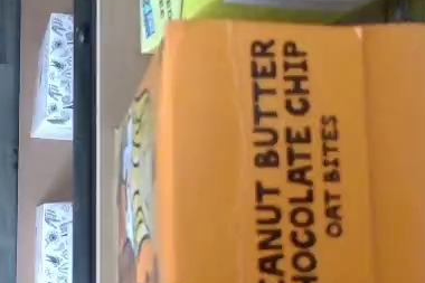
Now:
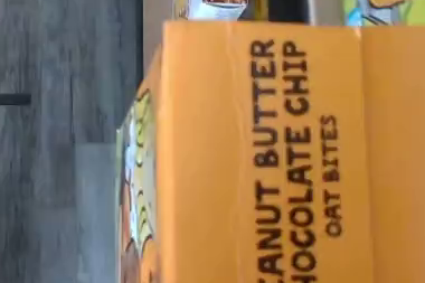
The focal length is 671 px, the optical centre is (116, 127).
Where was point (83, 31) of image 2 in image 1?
out of view
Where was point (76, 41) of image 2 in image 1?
out of view
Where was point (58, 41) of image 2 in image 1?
out of view
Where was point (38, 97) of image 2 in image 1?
out of view
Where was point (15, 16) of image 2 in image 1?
out of view
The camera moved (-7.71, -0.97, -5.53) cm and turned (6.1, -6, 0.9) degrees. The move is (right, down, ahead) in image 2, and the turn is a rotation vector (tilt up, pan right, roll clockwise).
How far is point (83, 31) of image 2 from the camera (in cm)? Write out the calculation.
In image 1: out of view, so can't triangulate
Depth by eye ≈ 110.7 cm
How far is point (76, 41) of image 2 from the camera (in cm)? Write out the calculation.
In image 1: out of view, so can't triangulate
Depth by eye ≈ 110.1 cm
